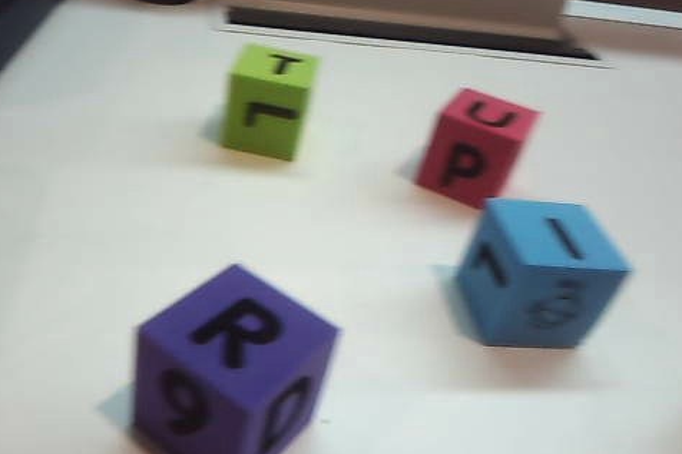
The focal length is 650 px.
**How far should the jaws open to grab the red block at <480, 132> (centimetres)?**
4.8

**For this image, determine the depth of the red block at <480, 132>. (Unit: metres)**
0.374

